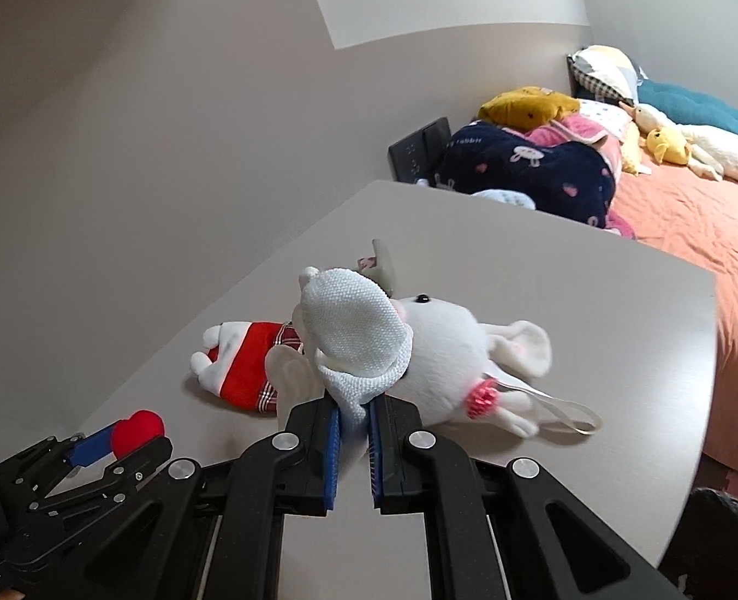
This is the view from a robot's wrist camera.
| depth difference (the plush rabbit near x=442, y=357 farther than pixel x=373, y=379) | 7 cm |
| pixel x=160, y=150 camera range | 27 cm |
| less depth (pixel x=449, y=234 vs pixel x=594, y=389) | pixel x=594, y=389 |
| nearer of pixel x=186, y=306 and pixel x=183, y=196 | pixel x=183, y=196 |
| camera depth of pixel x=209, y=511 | 6 cm |
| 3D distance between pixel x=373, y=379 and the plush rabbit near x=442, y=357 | 8 cm |
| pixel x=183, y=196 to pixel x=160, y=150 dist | 6 cm |
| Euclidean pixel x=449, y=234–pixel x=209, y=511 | 34 cm |
